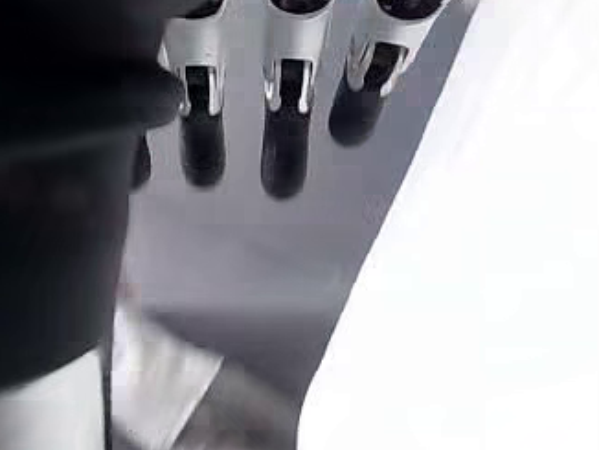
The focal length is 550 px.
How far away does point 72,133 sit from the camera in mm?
51

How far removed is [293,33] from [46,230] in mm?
98

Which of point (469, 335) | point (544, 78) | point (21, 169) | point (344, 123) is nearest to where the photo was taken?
point (21, 169)

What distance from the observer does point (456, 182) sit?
847 mm

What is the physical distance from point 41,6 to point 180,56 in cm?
10.6

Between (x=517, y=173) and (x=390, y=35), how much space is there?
52.2cm

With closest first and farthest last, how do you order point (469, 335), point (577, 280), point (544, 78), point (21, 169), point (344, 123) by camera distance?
point (21, 169) → point (344, 123) → point (577, 280) → point (469, 335) → point (544, 78)

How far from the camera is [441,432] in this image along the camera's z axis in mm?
491

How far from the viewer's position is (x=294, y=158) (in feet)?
0.524

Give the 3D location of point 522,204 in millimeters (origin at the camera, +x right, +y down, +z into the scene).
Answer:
(214, -20, 568)

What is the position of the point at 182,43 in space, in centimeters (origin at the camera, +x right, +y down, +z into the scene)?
(-3.1, -4.9, 14.4)

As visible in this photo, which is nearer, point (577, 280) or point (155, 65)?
point (155, 65)

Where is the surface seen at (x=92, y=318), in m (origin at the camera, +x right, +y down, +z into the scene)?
(-0.024, 0.011, 0.063)

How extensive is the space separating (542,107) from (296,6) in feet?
1.937

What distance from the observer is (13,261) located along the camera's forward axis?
0.167ft

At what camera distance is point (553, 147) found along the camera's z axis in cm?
56.6

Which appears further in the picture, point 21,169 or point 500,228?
point 500,228

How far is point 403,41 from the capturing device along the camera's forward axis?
0.152 m

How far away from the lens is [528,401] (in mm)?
392

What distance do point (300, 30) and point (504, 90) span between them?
30.59 inches

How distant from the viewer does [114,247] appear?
6.6cm

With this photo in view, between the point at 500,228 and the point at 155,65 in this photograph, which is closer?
the point at 155,65
